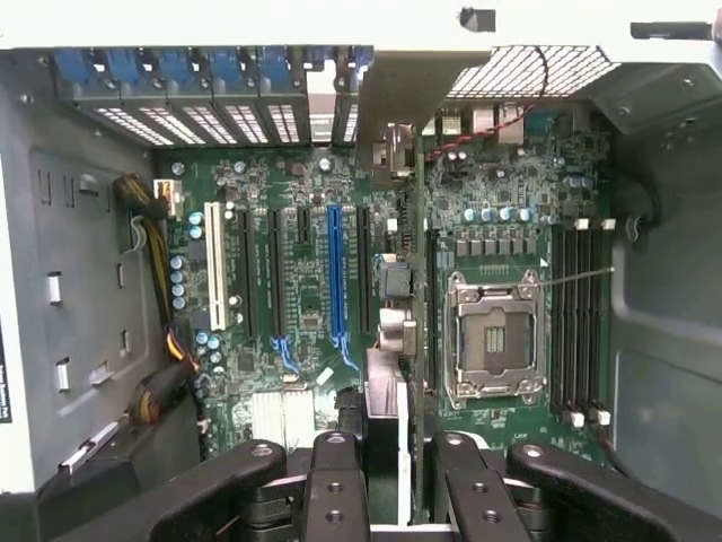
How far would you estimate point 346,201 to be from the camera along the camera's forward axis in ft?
1.031

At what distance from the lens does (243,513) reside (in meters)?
0.094

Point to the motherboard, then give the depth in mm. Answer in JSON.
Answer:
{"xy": [281, 339], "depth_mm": 310}

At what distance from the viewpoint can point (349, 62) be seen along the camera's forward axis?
0.640 feet

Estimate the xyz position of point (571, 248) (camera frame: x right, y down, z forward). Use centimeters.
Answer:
(15.6, -2.0, 32.6)

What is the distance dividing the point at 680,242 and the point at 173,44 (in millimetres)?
292

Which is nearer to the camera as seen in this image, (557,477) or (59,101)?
(557,477)

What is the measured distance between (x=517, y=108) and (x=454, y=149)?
0.157 ft

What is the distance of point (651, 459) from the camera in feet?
0.986

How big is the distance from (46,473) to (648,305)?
0.351 meters

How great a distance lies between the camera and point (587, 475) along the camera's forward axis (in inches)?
3.56

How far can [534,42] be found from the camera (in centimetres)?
16.7

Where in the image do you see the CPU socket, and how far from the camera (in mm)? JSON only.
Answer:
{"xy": [493, 339], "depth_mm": 328}

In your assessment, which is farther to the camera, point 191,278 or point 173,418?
point 191,278

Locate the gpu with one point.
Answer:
(421, 283)

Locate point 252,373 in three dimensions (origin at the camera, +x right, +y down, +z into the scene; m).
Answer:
(-0.077, 0.069, 0.317)

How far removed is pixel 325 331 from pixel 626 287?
8.74 inches

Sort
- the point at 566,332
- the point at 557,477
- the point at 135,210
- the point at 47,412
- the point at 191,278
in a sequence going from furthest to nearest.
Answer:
the point at 566,332 → the point at 191,278 → the point at 135,210 → the point at 47,412 → the point at 557,477

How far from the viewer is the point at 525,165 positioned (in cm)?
32.3

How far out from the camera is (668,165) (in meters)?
0.275
